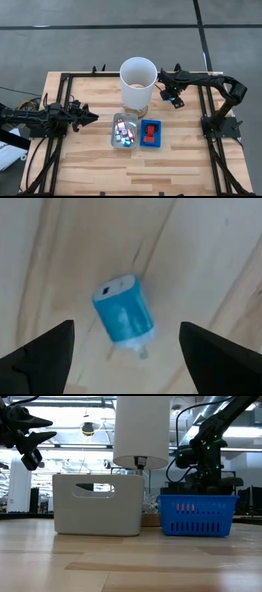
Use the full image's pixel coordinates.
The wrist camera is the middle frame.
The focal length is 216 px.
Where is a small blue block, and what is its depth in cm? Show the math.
Pixel: (124, 313)
Edge pixels: (104, 326), (149, 312)
Span in pixels = √((149 - 104)² + (326 - 312)²) = 47 px
Actual span ≈ 2.8 cm
Depth = focal length · actual span / span in pixels = 216 · 2.8 / 47 = 12.9 cm
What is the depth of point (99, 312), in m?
0.126
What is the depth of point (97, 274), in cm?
14.2
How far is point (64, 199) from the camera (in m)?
0.126
